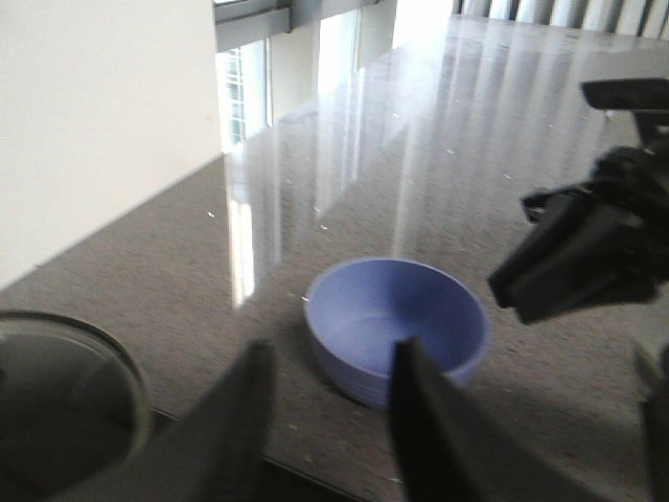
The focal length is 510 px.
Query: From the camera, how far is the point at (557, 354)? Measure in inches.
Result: 19.0 in.
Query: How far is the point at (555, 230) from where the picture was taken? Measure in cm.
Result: The depth is 29.3 cm.
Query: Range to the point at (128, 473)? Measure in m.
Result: I'd say 0.067 m.
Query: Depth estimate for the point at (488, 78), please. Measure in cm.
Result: The depth is 131.9 cm.
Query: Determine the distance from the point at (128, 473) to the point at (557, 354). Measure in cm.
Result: They're about 48.5 cm apart.
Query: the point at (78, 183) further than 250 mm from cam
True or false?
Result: True
